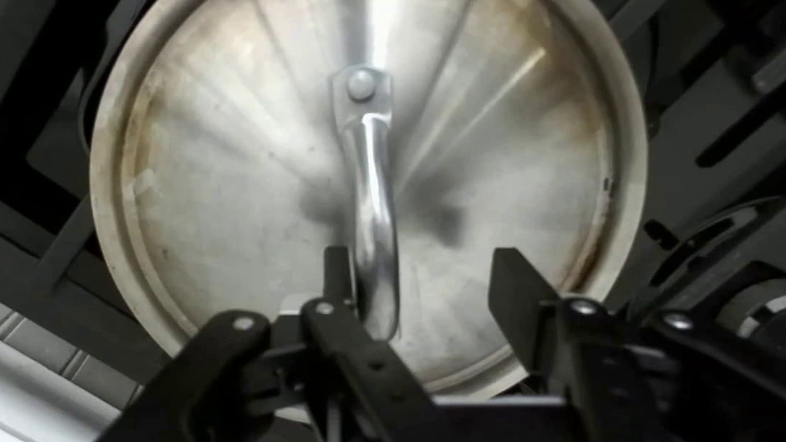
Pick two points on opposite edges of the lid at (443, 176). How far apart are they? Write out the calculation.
True span ≈ 18.9 cm
Edge pixels: (90, 176), (645, 176)
Span in the image = 645 - 90 = 555 px
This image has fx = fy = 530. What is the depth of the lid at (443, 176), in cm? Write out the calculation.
Distance from the camera = focal length · true span / span in the image = 530 · 18.9 / 555 = 18.0 cm
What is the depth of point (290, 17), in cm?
16.4
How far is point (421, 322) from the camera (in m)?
0.20
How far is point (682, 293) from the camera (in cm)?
21.1
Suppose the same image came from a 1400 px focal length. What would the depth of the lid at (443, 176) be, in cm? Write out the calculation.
Distance from the camera = focal length · true span / span in the image = 1400 · 18.9 / 555 = 47.7 cm
